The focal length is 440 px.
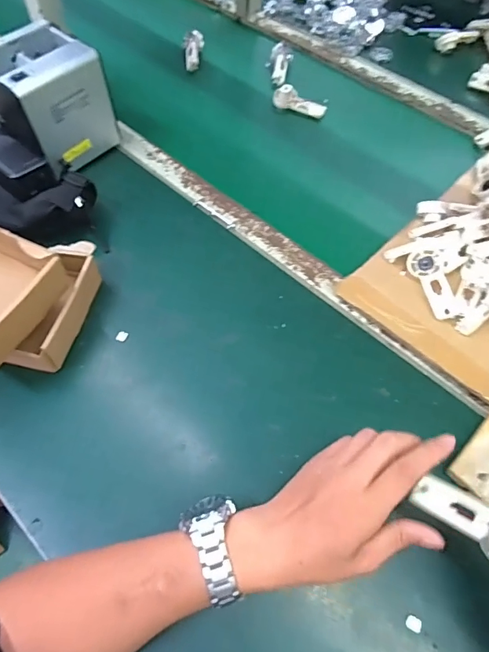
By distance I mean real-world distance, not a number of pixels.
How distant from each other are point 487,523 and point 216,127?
2.300ft

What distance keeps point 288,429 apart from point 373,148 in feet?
1.696

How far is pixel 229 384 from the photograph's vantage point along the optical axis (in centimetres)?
51.6

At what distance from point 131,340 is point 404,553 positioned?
0.354m

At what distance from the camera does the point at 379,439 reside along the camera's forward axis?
36.5cm

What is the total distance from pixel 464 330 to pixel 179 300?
1.104ft

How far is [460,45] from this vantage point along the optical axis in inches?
33.40

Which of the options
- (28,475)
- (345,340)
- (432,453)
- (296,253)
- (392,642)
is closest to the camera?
(432,453)

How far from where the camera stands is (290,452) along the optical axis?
1.583 feet

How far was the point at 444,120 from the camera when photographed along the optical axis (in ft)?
2.464

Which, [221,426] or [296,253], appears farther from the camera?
[296,253]

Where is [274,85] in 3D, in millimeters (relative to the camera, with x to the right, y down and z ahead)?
(55, -441, 786)

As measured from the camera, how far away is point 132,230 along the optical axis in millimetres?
598

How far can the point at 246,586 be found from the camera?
34.1 centimetres

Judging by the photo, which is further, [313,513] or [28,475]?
[28,475]

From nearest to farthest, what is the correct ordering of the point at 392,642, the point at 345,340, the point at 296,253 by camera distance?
1. the point at 392,642
2. the point at 345,340
3. the point at 296,253

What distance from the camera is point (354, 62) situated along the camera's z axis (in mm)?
830

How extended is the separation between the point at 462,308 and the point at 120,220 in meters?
0.454

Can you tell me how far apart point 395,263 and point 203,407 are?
0.298 meters

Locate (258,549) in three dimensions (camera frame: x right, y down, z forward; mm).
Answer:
(11, 175, 350)

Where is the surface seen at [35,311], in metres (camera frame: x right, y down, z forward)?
(-0.219, -0.016, 0.451)

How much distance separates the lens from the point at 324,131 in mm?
754

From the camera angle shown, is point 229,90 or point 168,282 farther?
point 229,90
